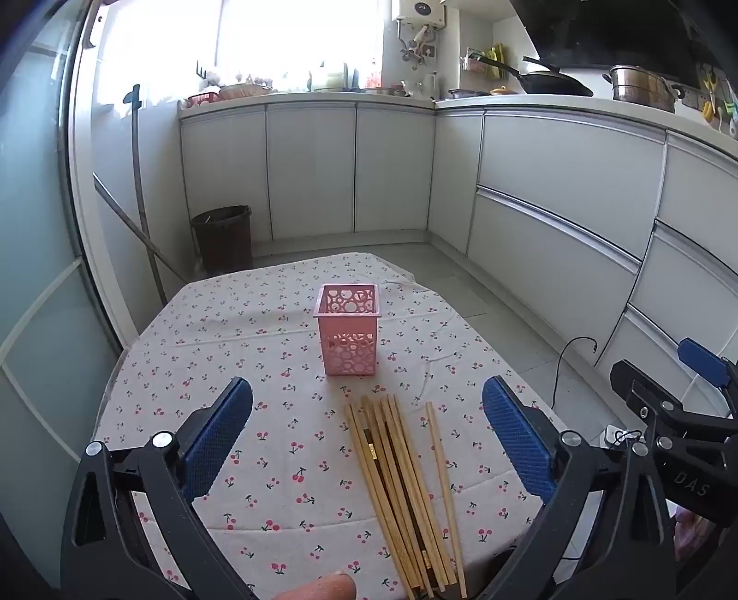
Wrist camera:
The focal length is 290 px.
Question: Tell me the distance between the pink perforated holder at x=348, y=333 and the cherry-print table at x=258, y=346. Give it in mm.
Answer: 172 millimetres.

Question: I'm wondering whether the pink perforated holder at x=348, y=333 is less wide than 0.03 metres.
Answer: No.

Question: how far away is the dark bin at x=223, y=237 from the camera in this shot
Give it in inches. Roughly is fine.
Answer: 37 inches.

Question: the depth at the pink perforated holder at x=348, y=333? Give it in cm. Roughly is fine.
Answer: 34 centimetres.

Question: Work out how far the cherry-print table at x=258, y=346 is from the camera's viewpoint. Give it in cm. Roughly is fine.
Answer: 42 centimetres.

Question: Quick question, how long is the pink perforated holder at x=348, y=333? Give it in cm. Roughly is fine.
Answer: 12 centimetres.

